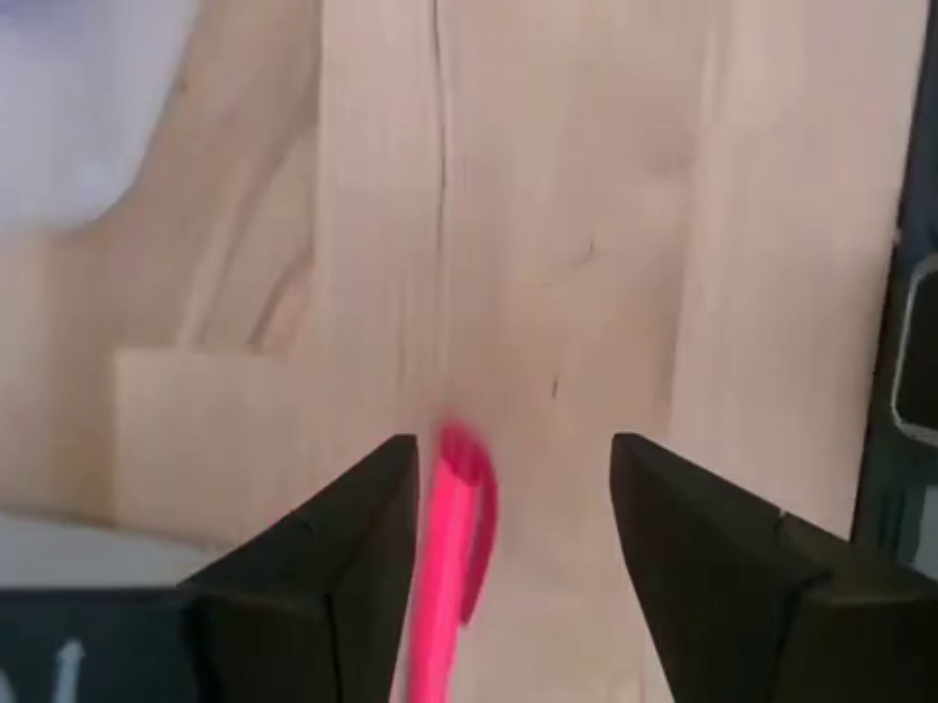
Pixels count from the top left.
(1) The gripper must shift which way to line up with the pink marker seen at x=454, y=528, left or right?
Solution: left
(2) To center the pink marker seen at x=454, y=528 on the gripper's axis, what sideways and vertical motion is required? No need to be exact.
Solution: left 0.01 meters and down 0.04 meters
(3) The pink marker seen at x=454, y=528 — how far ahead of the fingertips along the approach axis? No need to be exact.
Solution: 0.04 meters
